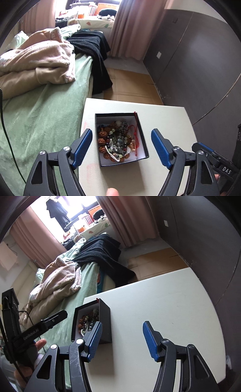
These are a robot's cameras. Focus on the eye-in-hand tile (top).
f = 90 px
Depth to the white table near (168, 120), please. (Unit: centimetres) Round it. ~31 centimetres
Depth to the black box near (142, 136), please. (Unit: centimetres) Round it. ~20 centimetres
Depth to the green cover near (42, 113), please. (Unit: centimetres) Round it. ~21 centimetres
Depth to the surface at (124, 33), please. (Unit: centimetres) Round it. ~107 centimetres
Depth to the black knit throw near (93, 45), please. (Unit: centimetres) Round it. ~52 centimetres
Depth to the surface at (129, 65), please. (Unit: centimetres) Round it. ~136 centimetres
